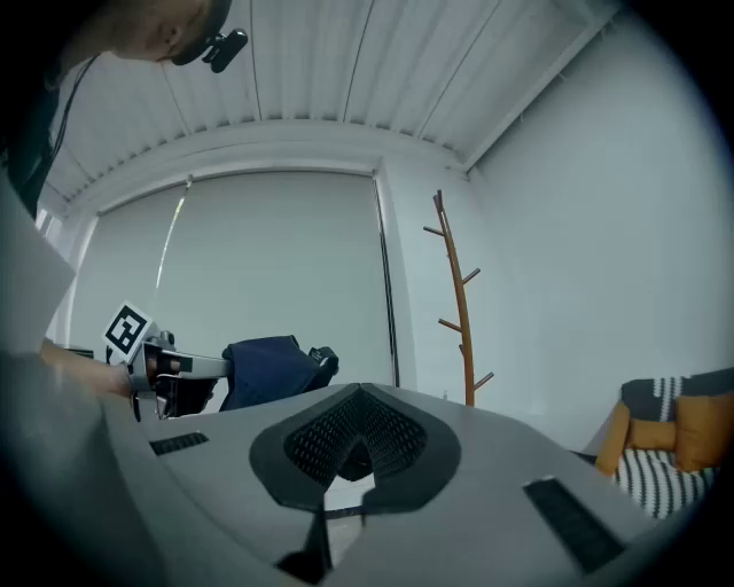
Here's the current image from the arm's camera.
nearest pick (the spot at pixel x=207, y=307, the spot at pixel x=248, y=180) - The spot at pixel x=207, y=307
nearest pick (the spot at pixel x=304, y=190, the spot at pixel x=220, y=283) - The spot at pixel x=220, y=283
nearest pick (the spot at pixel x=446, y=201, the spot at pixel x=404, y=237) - The spot at pixel x=404, y=237
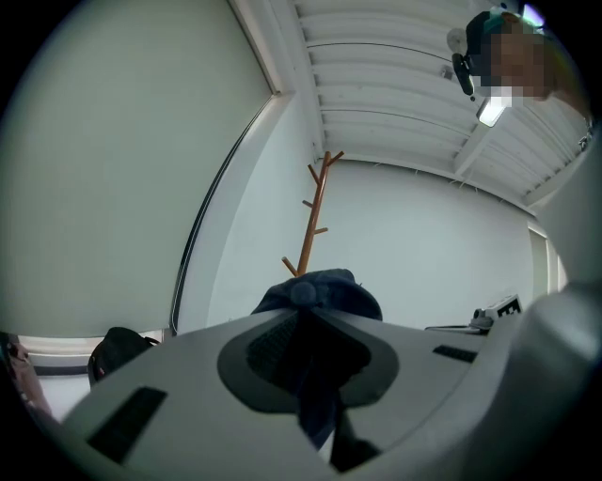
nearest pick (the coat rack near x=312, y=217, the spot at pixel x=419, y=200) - The coat rack near x=312, y=217
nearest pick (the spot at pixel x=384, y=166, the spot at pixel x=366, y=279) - The spot at pixel x=366, y=279
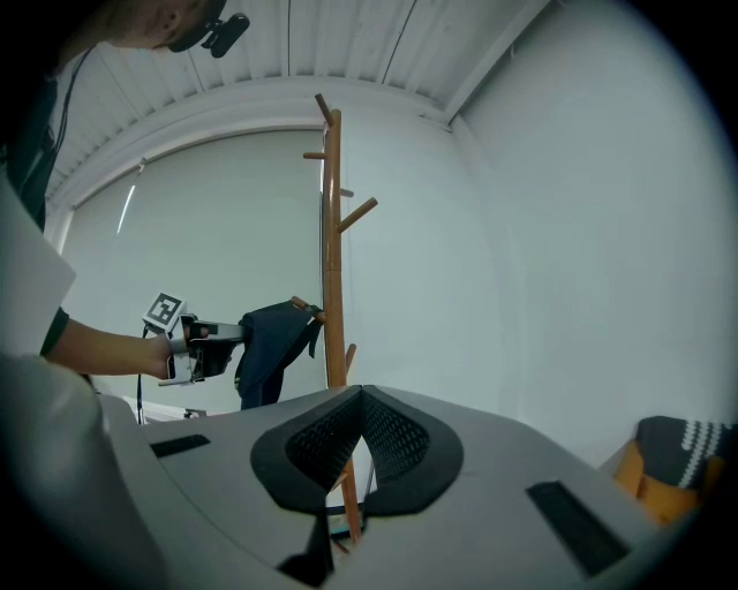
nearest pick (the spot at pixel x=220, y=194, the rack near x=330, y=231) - The rack near x=330, y=231
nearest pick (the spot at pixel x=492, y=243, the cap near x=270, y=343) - The cap near x=270, y=343
